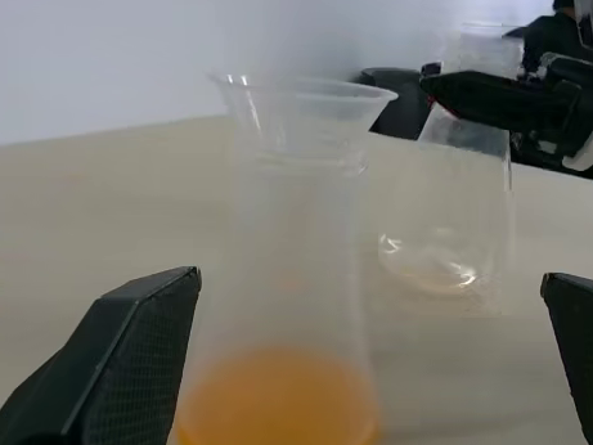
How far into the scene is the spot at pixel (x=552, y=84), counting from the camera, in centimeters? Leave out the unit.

27.6

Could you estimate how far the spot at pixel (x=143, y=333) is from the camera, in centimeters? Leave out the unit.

7.2

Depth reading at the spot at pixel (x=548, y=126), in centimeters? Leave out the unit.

27.8

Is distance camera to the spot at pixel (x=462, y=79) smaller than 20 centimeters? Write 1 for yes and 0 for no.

0

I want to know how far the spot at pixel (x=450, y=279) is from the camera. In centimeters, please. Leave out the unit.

37.0

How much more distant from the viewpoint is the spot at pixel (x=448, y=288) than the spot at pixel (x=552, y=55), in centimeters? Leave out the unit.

6.9

